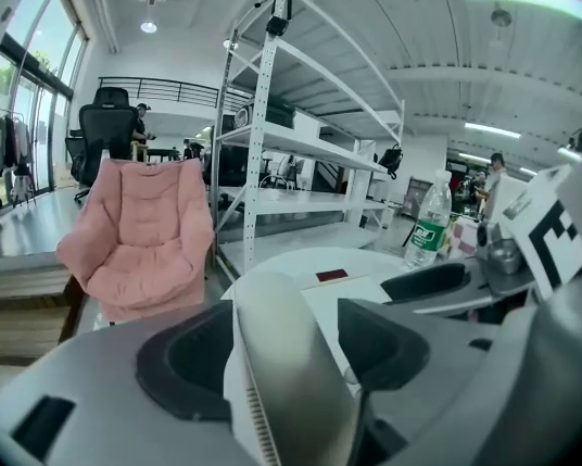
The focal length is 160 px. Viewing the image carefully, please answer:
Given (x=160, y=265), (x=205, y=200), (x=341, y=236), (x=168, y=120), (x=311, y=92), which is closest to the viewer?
(x=160, y=265)

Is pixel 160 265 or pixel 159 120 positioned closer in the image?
pixel 160 265

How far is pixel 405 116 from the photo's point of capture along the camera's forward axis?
3.14 metres

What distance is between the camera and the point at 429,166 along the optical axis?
12.791 feet

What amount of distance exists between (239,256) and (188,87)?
7.20 metres

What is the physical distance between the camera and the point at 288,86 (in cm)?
87.1

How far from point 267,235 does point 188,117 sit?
20.987 ft

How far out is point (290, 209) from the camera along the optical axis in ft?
2.75

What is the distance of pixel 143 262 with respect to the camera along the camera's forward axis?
59.4cm

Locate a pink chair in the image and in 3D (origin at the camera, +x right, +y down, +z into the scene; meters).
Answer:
[141,231], at (-0.798, 0.011, 0.692)

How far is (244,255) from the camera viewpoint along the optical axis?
759 mm

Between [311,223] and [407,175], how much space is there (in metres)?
4.50

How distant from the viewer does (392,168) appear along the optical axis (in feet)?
5.27

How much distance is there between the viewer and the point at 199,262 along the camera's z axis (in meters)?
0.57

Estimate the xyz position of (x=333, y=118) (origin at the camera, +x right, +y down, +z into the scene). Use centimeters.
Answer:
(43.7, -112.0, 137.4)

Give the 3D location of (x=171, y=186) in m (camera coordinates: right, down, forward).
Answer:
(-0.713, -0.267, 0.811)

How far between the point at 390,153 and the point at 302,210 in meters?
1.58

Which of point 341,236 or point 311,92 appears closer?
point 311,92
